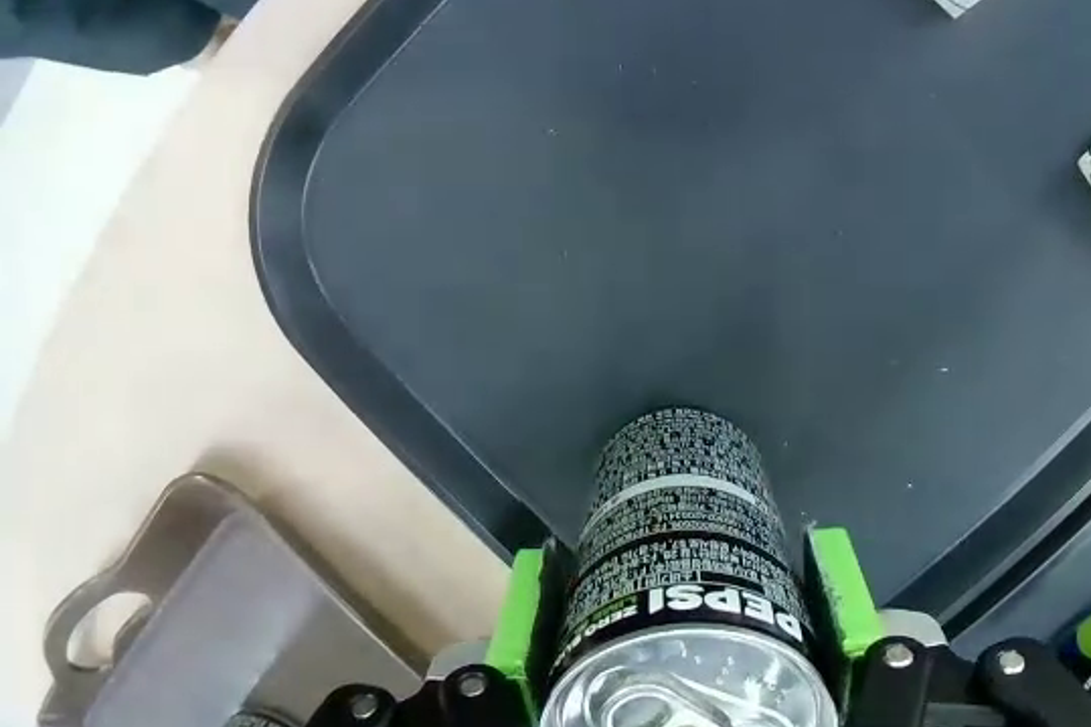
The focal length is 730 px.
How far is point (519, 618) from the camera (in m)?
0.118
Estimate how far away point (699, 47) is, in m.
0.196
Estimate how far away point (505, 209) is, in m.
0.209
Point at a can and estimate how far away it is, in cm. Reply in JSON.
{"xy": [691, 711], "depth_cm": 9.9}
